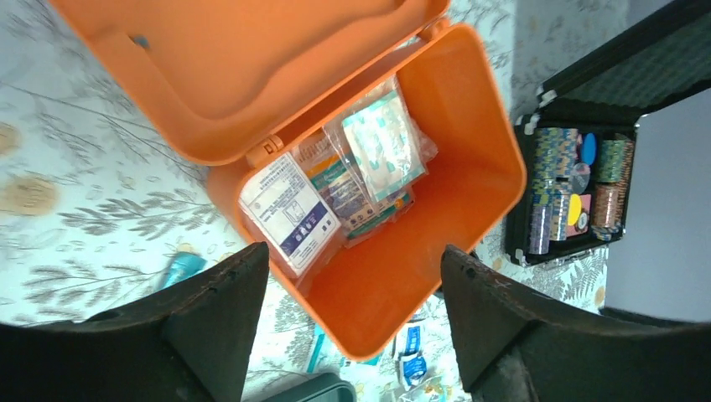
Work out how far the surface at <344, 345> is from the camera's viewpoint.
243 millimeters
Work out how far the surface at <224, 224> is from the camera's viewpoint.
309 millimeters
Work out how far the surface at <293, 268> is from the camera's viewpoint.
300 millimeters
